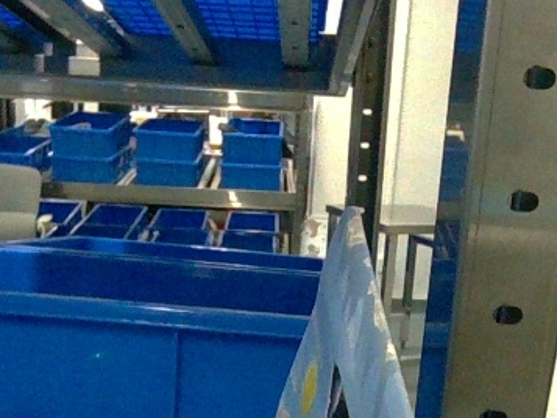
the spot at x=362, y=177 range from camera (centimetres) = 91
the spot at x=46, y=342 depth value (centimetres) = 42
spatial distance the spot at x=95, y=329 to the spot at x=390, y=379 (centimetres) = 37
sensor-to-spot at x=55, y=3 distance (centimetres) = 76
the spot at x=95, y=329 z distance from camera (centimetres) = 42
the spot at x=390, y=379-to-spot at x=492, y=85 depth gap (centimetres) = 17
